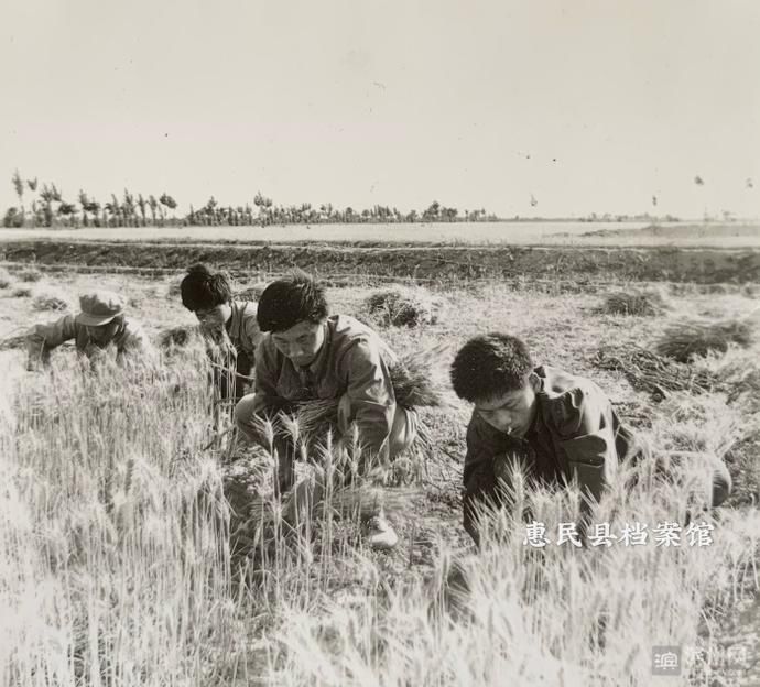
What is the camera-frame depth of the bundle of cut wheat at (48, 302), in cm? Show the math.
Edges: (33, 304), (68, 304)
Physical size across the line of sight ≈ 15.8 cm
Size in the image = 68 - 33 = 35 px
Focal length ≈ 690 px
Depth = focal length · physical size / size in the image = 690 · 15.8 / 35 = 311.5 cm
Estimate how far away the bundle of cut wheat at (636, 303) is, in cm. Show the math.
Edges: (599, 304), (666, 306)
Physical size across the line of sight ≈ 28.5 cm
Size in the image = √((666 - 599)² + (306 - 304)²) = 67 px
Depth = focal length · physical size / size in the image = 690 · 28.5 / 67 = 293.5 cm
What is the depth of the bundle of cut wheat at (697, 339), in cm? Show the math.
Edges: (655, 350), (750, 324)
Physical size across the line of sight ≈ 39.4 cm
Size in the image = √((750 - 655)² + (350 - 324)²) = 98 px
Depth = focal length · physical size / size in the image = 690 · 39.4 / 98 = 277.4 cm
